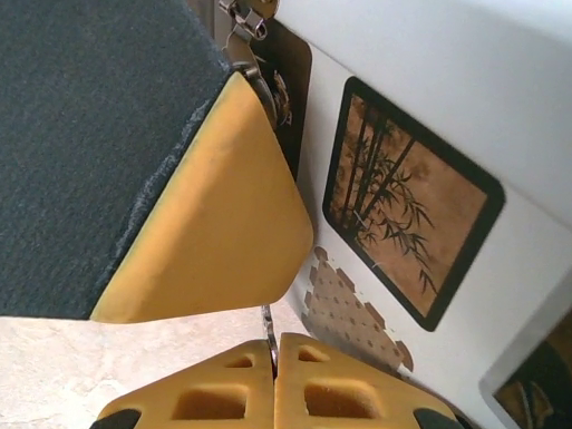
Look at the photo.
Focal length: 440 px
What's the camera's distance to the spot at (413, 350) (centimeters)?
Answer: 7 centimeters.
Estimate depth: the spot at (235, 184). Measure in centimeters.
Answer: Looks like 6 centimeters.
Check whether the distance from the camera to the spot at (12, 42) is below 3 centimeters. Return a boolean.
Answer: False
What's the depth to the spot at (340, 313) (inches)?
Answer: About 3 inches.
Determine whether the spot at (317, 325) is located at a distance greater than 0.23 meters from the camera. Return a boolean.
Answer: False
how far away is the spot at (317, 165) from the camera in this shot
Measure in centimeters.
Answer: Close to 8 centimeters.
